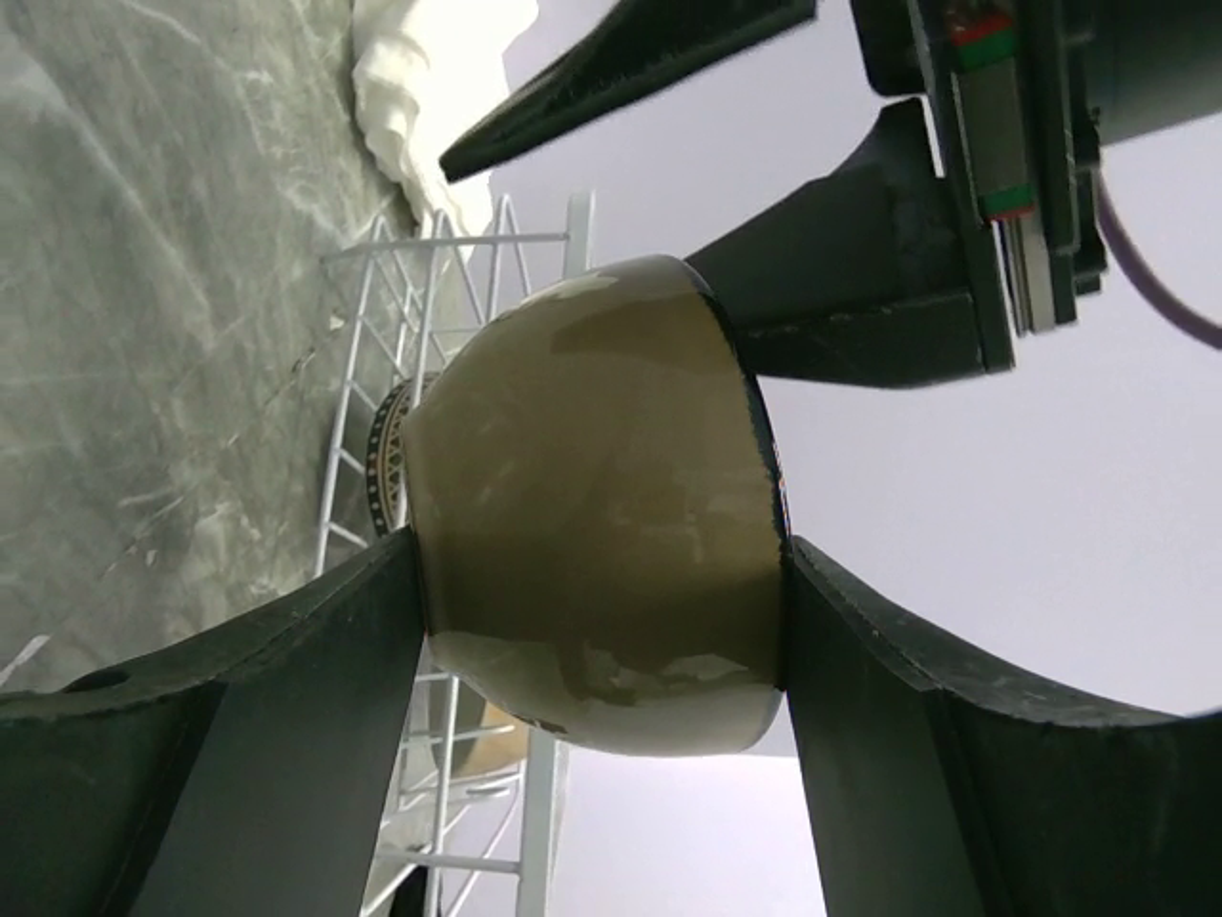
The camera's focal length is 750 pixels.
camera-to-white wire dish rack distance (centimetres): 49.5
